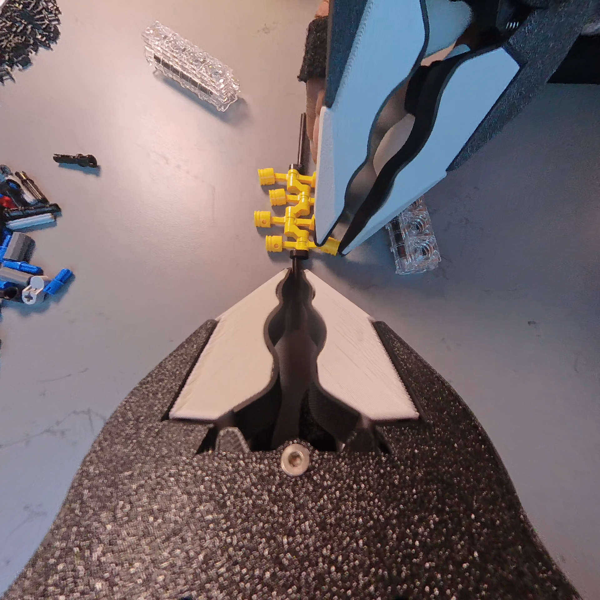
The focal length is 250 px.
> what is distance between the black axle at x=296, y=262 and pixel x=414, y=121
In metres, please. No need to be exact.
roughly 0.10 m
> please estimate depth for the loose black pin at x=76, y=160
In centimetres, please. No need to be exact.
roughly 16 cm
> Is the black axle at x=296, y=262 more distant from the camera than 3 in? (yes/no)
yes
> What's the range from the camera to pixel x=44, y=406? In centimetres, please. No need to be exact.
roughly 13 cm
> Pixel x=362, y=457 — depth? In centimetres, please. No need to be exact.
roughly 5 cm
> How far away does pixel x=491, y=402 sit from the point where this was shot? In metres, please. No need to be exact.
roughly 0.14 m
